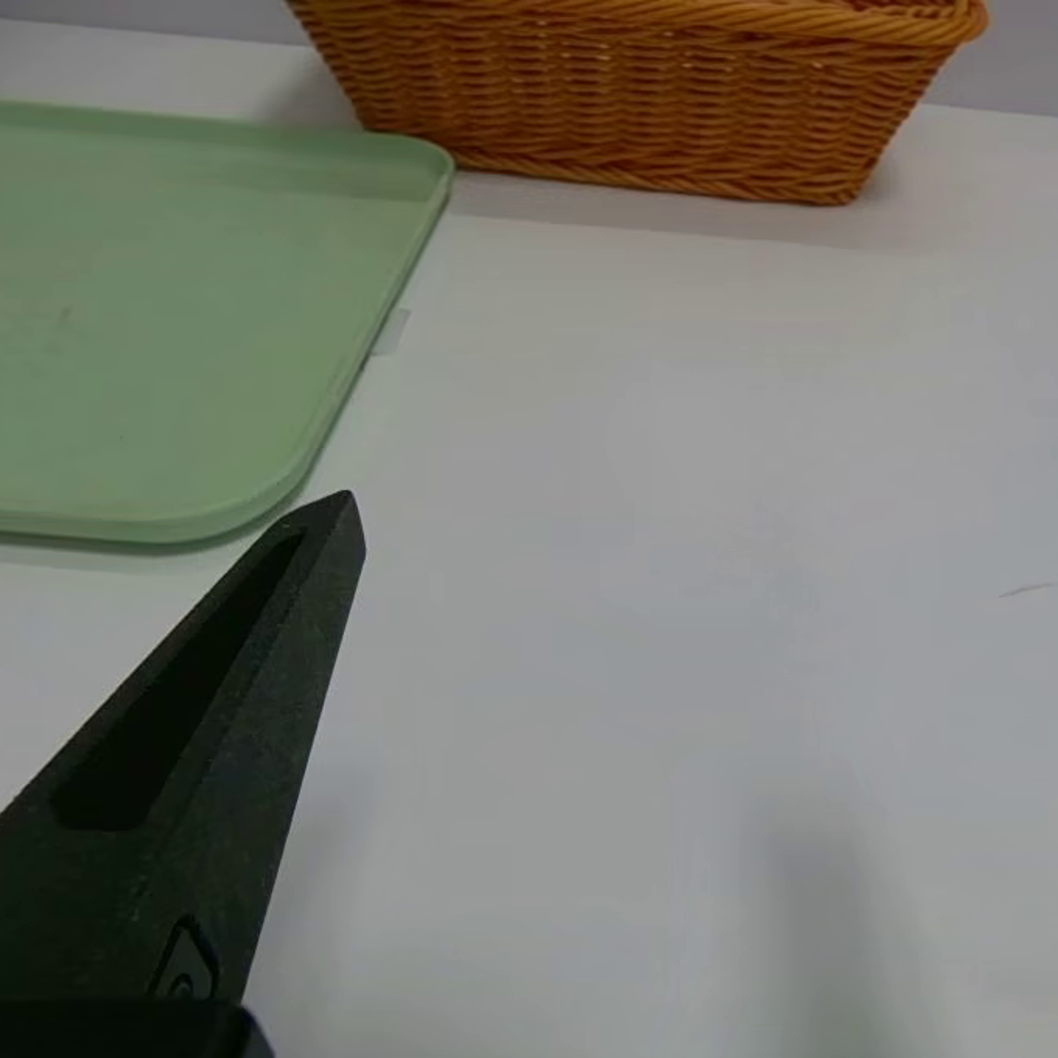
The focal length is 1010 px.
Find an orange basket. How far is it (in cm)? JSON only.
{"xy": [736, 98], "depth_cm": 40.6}
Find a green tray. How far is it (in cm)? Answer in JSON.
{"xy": [24, 308], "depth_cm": 32.8}
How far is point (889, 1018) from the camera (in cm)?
18.6
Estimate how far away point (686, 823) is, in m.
0.212
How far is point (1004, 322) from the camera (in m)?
0.382
